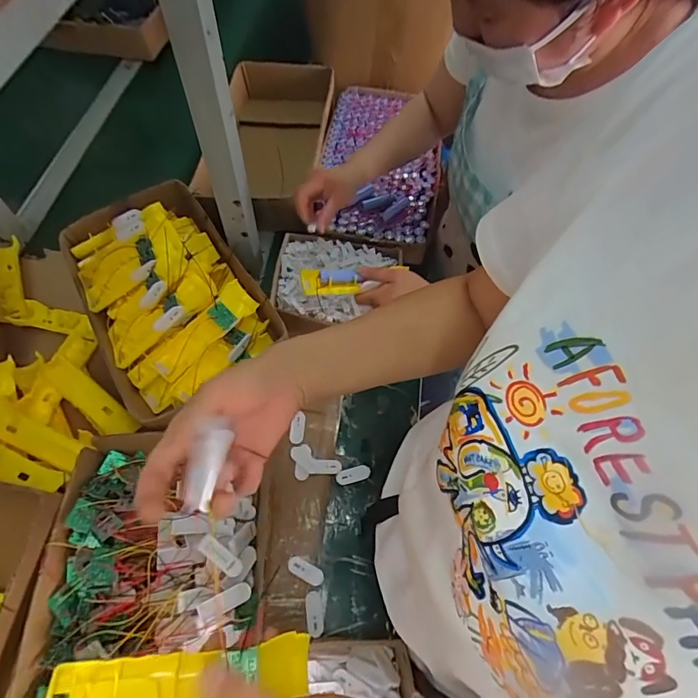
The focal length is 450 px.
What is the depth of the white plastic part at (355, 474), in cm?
65.4
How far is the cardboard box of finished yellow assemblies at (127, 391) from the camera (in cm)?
66.8
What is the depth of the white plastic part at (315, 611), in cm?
56.6
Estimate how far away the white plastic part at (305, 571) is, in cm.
58.8
